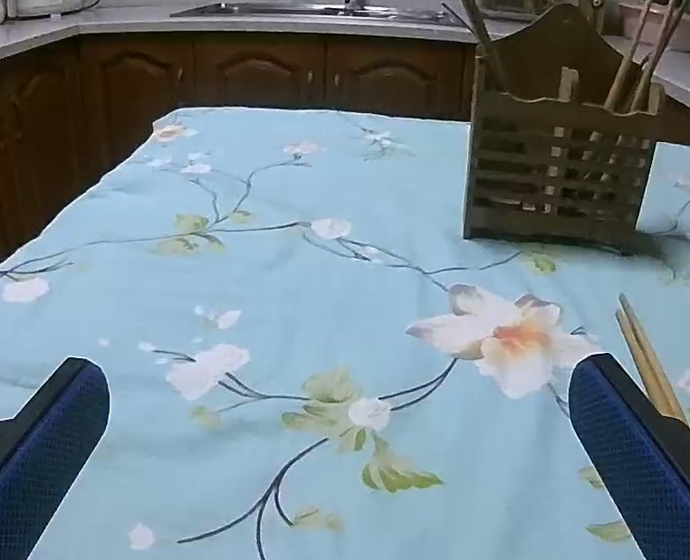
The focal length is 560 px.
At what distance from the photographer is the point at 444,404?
0.893 ft

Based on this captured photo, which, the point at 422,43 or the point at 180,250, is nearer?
the point at 180,250

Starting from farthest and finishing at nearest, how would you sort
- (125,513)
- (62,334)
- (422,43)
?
(422,43), (62,334), (125,513)

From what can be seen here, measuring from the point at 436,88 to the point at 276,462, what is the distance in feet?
4.197

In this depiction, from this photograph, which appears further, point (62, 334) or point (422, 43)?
point (422, 43)

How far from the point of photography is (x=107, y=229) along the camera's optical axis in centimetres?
40.8

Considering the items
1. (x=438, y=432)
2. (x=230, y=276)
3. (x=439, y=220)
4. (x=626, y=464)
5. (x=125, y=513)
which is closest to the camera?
(x=626, y=464)

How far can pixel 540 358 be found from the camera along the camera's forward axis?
0.304 metres

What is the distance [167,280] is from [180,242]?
5.1 centimetres

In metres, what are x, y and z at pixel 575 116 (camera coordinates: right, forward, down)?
(0.168, 0.368, -0.114)

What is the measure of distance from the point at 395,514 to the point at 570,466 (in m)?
0.085

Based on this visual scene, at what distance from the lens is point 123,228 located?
40.9 centimetres

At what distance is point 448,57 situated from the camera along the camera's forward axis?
1309 mm

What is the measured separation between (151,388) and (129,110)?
1.369 m

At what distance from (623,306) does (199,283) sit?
283mm

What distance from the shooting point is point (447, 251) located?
40.8 cm

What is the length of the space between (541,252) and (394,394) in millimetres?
199

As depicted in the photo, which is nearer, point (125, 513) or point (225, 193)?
point (125, 513)

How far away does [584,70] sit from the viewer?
40.4cm

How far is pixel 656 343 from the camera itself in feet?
1.027

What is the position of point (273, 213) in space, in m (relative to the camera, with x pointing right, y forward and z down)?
(-0.058, 0.447, -0.053)

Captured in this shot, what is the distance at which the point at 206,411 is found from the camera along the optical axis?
26.0 centimetres

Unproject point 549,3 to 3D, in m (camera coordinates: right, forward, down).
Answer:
(0.658, 1.529, -0.857)
